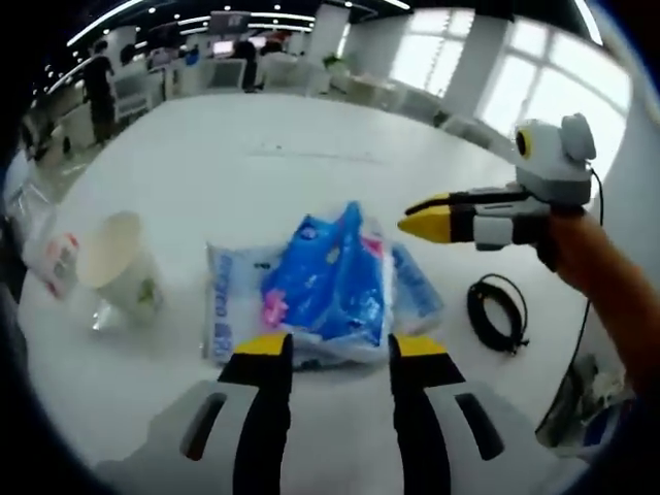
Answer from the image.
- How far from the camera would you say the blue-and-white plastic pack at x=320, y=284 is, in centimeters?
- 16.6 cm
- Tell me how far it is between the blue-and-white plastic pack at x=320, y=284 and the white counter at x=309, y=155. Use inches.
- 11.9 in
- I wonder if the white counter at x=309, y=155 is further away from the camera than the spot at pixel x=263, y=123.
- no
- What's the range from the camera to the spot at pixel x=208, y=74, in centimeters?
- 128.3 cm
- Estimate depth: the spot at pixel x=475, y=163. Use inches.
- 30.4 in
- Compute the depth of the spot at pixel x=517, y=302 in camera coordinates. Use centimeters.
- 25.7 cm
